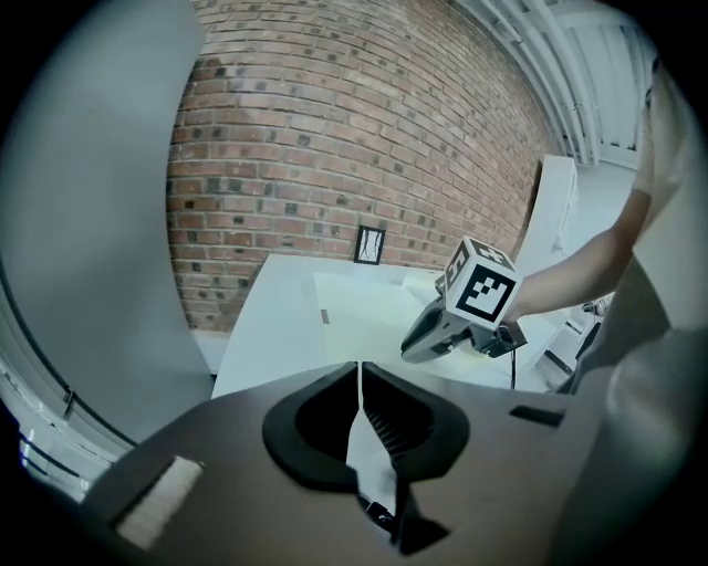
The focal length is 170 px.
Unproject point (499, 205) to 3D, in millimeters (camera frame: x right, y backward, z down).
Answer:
(938, -860, -504)

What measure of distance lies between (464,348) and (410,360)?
0.17 m

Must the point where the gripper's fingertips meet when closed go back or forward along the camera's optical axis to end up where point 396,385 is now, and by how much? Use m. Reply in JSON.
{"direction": "back", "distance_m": 0.035}

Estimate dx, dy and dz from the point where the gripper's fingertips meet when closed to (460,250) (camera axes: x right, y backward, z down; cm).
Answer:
(11.5, -7.1, -9.0)

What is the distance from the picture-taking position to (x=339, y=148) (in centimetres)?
48.9

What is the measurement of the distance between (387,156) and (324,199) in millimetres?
296

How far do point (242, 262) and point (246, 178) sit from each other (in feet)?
0.97

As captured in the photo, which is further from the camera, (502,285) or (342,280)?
(342,280)

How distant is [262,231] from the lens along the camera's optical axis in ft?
1.75

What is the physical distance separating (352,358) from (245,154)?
2.138 ft

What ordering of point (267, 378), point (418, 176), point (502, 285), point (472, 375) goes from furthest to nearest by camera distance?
1. point (418, 176)
2. point (472, 375)
3. point (267, 378)
4. point (502, 285)

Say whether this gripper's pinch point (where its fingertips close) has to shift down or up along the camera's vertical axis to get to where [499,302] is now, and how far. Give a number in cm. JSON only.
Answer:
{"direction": "up", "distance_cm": 3.1}

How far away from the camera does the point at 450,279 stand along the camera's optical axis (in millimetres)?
184

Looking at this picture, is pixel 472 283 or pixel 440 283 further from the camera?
pixel 440 283

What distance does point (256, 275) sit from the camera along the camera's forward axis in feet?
1.94

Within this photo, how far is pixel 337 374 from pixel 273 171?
0.61m

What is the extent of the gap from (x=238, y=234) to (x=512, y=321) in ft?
2.43

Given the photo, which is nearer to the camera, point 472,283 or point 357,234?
point 472,283

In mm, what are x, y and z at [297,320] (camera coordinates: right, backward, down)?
(-114, -304, 74)

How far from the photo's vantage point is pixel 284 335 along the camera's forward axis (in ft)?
0.86

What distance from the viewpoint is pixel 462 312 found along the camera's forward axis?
159mm

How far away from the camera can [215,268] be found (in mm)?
522

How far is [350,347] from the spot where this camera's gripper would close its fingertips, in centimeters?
17.5

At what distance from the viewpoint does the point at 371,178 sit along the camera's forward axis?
572 millimetres

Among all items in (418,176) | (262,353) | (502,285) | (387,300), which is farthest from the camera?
(418,176)

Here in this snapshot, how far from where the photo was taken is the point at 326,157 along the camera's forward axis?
0.49 metres

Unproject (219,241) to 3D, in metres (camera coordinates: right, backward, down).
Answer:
(-0.489, -0.491, -0.140)
